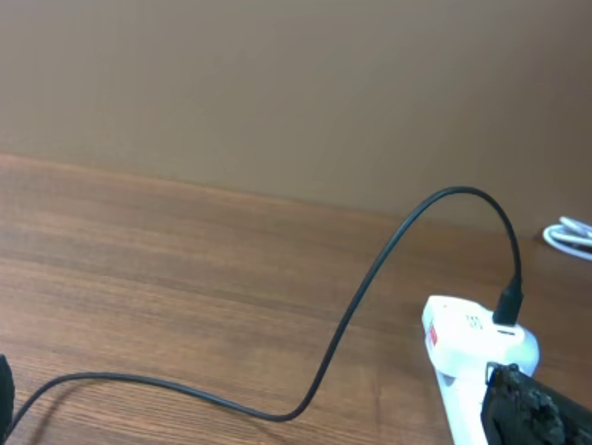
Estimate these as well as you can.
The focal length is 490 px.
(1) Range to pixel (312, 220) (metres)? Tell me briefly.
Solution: From where the picture was taken, pixel (312, 220) is about 0.583 metres away.
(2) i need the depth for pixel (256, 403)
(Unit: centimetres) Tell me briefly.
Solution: The camera is separated from pixel (256, 403) by 32.7 centimetres.
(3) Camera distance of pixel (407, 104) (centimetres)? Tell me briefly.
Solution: The camera sees pixel (407, 104) at a depth of 57.4 centimetres.
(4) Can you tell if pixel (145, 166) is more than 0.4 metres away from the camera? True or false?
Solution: True.
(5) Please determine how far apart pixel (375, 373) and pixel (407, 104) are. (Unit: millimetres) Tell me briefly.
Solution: distance from pixel (375, 373) to pixel (407, 104) is roughly 326 millimetres
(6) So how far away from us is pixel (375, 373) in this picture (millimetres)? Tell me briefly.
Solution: The range from the camera to pixel (375, 373) is 374 millimetres.
